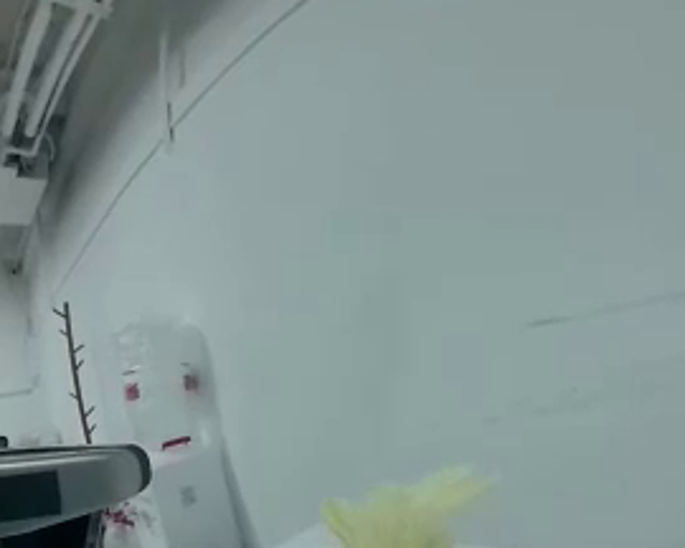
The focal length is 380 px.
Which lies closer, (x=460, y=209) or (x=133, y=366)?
(x=460, y=209)

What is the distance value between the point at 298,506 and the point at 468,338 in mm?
740

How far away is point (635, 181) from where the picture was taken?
561 mm

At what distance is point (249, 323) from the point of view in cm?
119.3

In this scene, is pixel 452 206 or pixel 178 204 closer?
pixel 452 206

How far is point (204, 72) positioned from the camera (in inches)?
60.01

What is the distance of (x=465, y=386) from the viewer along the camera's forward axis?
2.357ft

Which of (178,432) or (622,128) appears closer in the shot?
(622,128)

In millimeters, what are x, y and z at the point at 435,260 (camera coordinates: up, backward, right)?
(33, -799, 191)

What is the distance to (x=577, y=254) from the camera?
2.012 feet

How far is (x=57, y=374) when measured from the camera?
10.494ft

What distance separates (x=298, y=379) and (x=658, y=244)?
89.5 cm

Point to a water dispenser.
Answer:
[166,452]

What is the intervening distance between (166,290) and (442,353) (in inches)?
49.42

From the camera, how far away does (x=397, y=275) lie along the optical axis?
0.86 m

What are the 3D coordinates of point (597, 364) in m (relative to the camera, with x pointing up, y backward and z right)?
(-0.138, -0.564, 0.440)

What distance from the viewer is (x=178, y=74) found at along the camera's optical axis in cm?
168.6

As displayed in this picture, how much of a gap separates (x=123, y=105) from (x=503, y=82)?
7.113 ft
